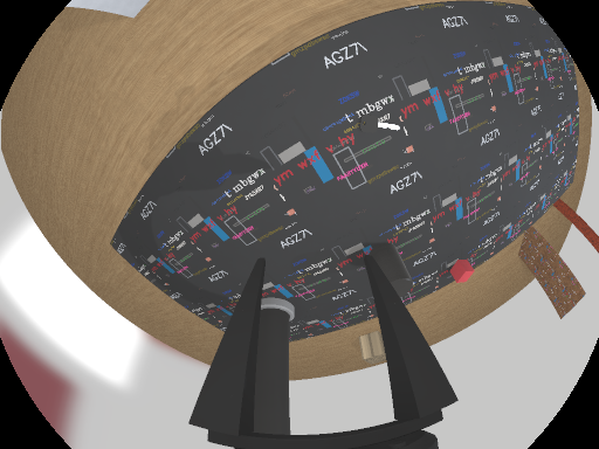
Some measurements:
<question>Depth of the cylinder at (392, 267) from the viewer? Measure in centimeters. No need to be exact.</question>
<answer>The depth of the cylinder at (392, 267) is 26 centimetres.</answer>
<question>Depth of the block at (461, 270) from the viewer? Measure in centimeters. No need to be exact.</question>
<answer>The depth of the block at (461, 270) is 32 centimetres.</answer>
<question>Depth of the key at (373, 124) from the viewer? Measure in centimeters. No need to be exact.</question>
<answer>The depth of the key at (373, 124) is 20 centimetres.</answer>
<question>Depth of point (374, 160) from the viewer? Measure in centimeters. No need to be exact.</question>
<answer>The depth of point (374, 160) is 23 centimetres.</answer>
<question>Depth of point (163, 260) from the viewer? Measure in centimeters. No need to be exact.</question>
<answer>The depth of point (163, 260) is 34 centimetres.</answer>
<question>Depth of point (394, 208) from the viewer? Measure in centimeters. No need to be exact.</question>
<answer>The depth of point (394, 208) is 27 centimetres.</answer>
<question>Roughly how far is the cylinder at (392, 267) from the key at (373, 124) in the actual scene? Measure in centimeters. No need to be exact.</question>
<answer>The Euclidean distance from the cylinder at (392, 267) to the key at (373, 124) measures 19 centimetres.</answer>
